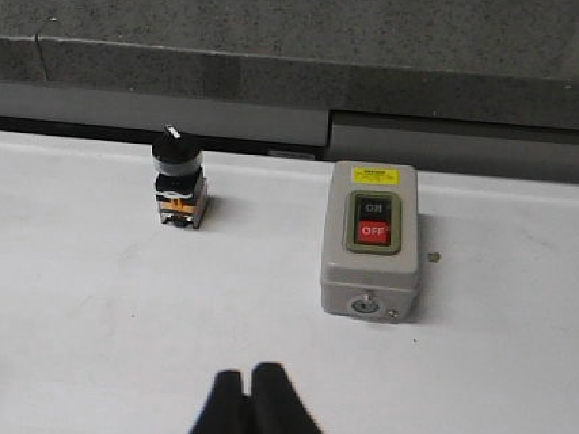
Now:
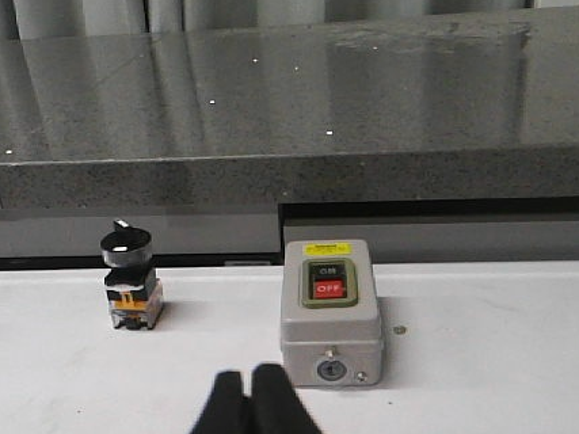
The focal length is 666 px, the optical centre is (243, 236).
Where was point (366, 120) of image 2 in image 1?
[436, 10]
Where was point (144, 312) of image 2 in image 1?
[191, 214]
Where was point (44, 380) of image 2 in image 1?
[98, 277]
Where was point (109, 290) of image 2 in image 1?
[158, 195]
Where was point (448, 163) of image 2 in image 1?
[515, 90]
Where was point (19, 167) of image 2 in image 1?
[65, 43]
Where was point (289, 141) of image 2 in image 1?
[350, 38]
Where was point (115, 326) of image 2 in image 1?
[163, 221]
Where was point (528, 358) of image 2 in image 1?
[550, 304]
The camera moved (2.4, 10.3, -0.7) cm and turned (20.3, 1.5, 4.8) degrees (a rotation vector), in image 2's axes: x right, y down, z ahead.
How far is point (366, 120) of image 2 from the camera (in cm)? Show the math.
In image 1: (436, 10)
Lens distortion: small
Corrected for the turn = (436, 10) rotated by (-20.3, -1.5, -4.8) degrees = (398, 241)
Disparity in y = 241 − 120 = 121 px
Pixels from centre = 241 − 236 = 5 px
Depth = (focal length × move down − pixels from centre × move ahead) ÷ disparity = (666 × 10.3 − 5 × (-0.7)) ÷ 121 = (6859.8 − (-3.5)) ÷ 121 = 6863.3 ÷ 121 = 56.7 cm
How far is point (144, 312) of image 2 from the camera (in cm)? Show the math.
In image 1: (191, 214)
Lens distortion: small
Corrected for the turn = (191, 214) rotated by (-20.3, -1.5, -4.8) degrees = (179, 463)
Disparity in y = 463 − 312 = 151 px
Pixels from centre = 463 − 236 = 227 px
Depth = (focal length × move down − pixels from centre × move ahead) ÷ disparity = (666 × 10.3 − 227 × (-0.7)) ÷ 151 = (6859.8 − (-158.9)) ÷ 151 = 7018.7 ÷ 151 = 46.5 cm
